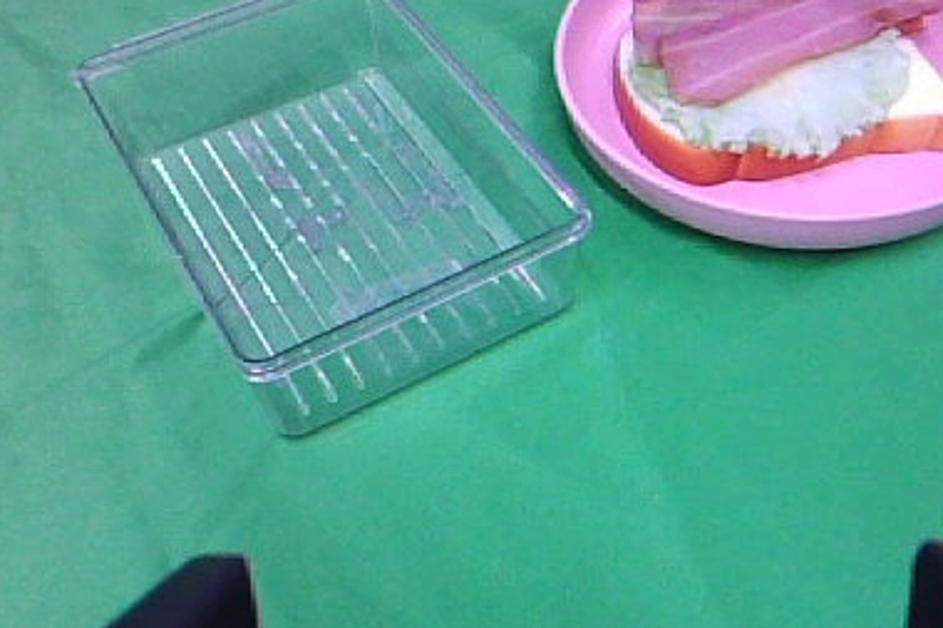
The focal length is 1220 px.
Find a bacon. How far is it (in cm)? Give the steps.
Position in the image: (733, 43)
Edges: (655, 55), (941, 4)
Size in pixels = sqrt((941 - 655)^2 + (55 - 4)^2) = 291 px
Actual size ≈ 13.2 cm
Depth = focal length * actual size / size in pixels = 1220 * 13.2 / 291 = 55.3 cm
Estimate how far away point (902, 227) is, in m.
0.47
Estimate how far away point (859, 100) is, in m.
0.51
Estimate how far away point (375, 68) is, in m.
0.56
